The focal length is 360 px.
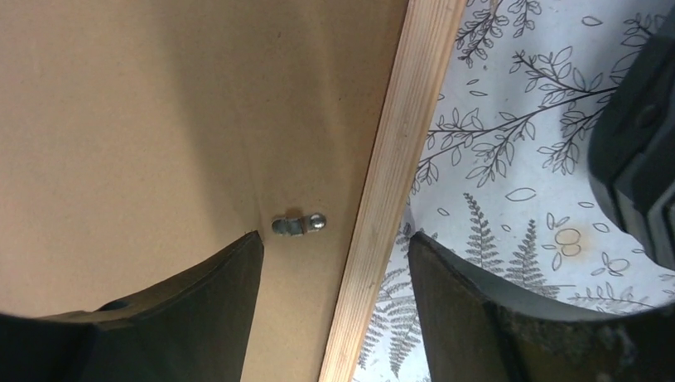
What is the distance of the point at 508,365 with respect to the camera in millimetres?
62

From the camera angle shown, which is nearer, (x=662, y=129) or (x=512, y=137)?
(x=662, y=129)

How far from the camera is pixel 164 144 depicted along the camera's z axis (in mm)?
146

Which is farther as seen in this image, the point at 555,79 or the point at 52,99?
the point at 52,99

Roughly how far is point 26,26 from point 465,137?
17.1 centimetres

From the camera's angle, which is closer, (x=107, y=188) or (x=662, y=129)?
(x=662, y=129)

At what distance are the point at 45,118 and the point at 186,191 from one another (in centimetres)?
6.6

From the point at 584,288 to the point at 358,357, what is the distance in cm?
10.6

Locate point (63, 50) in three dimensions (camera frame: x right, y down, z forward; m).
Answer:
(-0.105, -0.054, 0.136)

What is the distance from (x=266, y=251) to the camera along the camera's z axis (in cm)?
16.0

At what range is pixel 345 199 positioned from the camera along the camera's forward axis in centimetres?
14.4

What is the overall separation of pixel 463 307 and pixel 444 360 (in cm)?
2.6

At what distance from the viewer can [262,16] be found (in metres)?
0.120

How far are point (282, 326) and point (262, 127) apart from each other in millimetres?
101

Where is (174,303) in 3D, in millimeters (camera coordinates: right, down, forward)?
(-35, 24, 76)

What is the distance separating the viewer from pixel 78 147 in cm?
15.3

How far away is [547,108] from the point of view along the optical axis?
12.2cm

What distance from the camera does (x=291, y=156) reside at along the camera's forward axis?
140mm

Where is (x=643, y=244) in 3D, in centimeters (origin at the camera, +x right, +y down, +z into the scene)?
(7.7, 1.3, 9.0)

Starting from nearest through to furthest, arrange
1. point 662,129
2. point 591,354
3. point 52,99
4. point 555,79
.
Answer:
point 591,354, point 662,129, point 555,79, point 52,99

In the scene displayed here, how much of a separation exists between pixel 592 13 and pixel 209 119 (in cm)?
13.3

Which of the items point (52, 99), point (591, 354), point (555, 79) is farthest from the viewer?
point (52, 99)

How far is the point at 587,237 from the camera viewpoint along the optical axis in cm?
13.9
